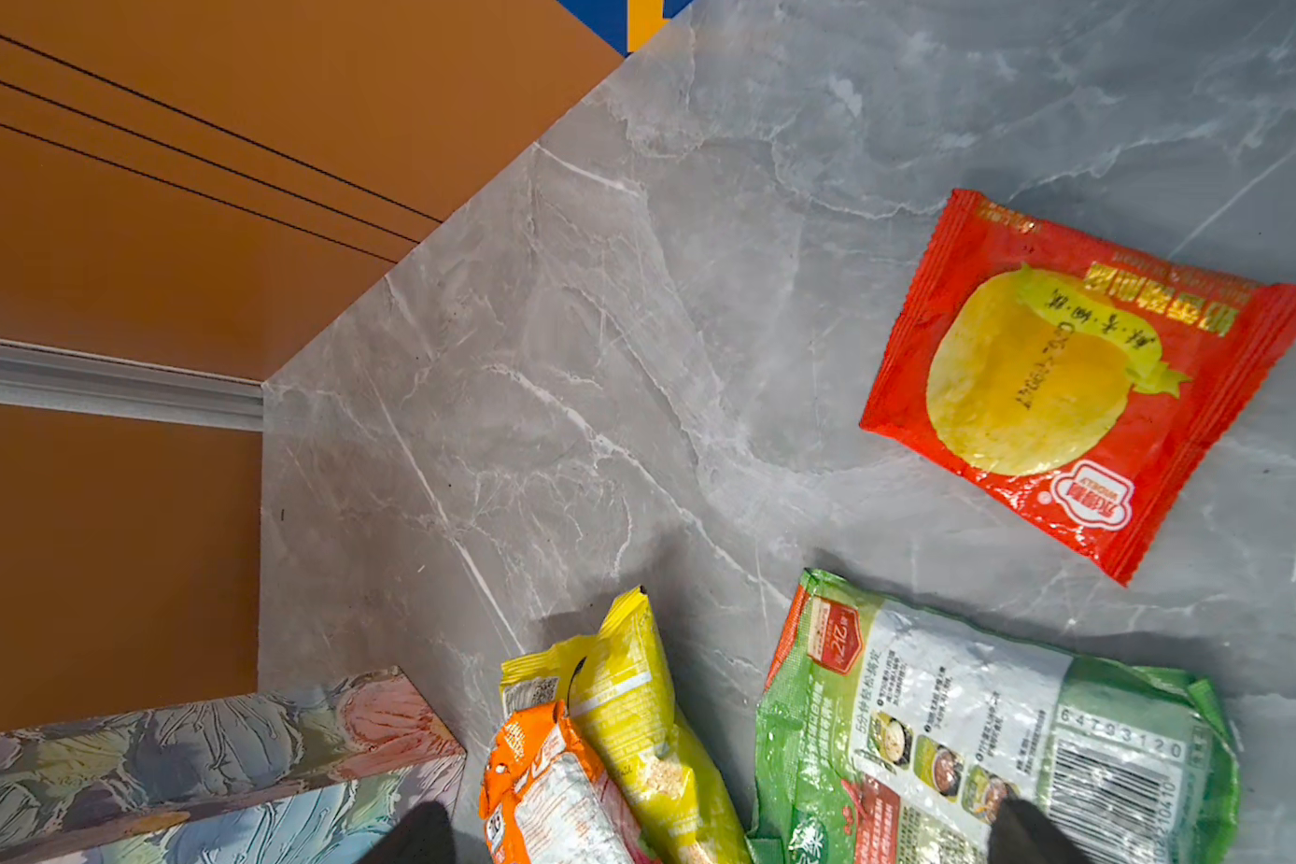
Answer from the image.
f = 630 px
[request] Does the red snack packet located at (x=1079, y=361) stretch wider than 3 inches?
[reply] yes
